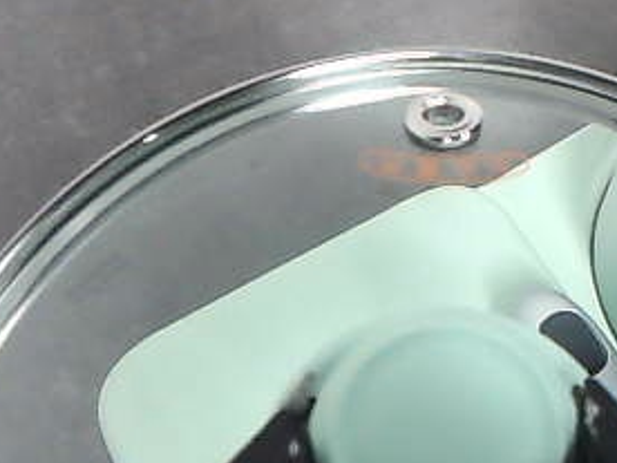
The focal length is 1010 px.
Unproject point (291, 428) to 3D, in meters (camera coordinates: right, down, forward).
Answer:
(-0.002, 0.021, 0.110)

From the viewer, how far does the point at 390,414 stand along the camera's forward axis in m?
0.11

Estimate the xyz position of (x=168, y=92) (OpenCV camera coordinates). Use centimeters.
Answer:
(-6.7, -6.7, 50.2)

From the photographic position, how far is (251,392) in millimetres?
352

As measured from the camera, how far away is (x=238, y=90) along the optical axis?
174mm

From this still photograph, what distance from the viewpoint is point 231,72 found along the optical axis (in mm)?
504

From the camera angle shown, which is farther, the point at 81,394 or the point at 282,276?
the point at 81,394

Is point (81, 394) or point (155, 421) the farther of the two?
point (81, 394)

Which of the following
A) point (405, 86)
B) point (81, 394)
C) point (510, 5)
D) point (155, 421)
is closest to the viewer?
point (405, 86)

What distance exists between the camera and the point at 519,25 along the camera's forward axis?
1.650ft

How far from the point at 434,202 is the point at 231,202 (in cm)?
12.6

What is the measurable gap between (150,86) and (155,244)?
86 millimetres

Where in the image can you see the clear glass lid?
(162, 289)

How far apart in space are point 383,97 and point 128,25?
37.0cm

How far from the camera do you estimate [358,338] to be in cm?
11.3

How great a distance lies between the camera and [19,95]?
0.51 metres

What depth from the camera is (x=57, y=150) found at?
495 millimetres
